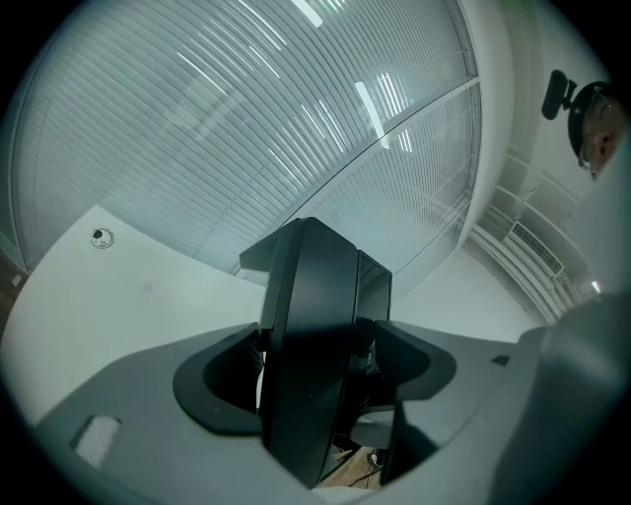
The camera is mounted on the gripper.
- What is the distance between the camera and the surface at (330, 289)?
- 10.0 cm from the camera.
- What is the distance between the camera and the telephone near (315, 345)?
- 8.8 cm from the camera.
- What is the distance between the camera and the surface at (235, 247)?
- 49.5 cm from the camera.
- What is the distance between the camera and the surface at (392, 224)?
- 76.2 cm from the camera.
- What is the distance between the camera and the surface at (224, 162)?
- 31.7 cm from the camera.
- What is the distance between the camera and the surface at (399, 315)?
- 189.7 cm from the camera.
